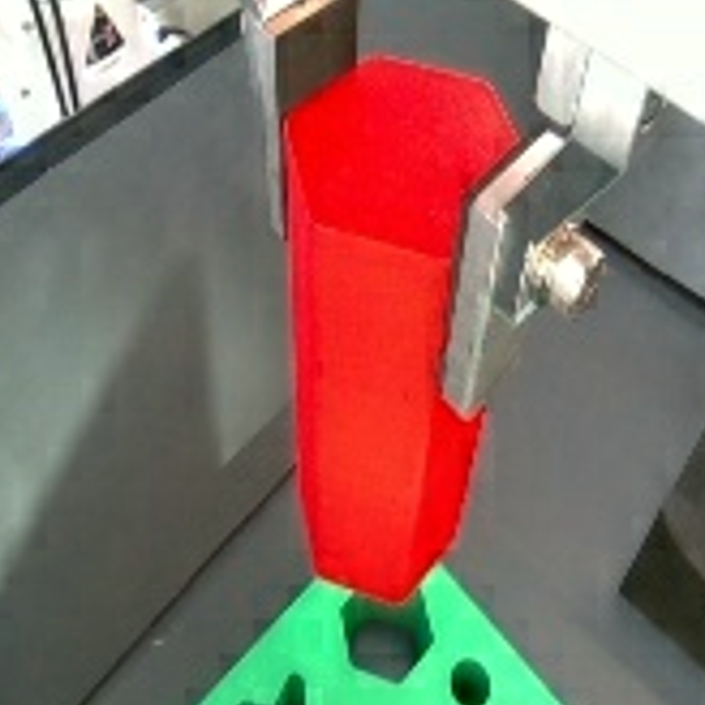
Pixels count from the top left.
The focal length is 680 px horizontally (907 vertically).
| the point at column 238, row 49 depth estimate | 18 in. |
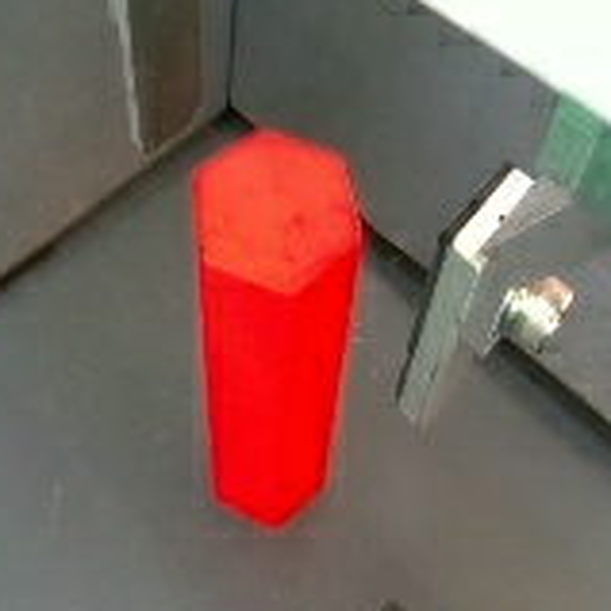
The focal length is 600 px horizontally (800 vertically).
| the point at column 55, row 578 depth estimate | 8 in. |
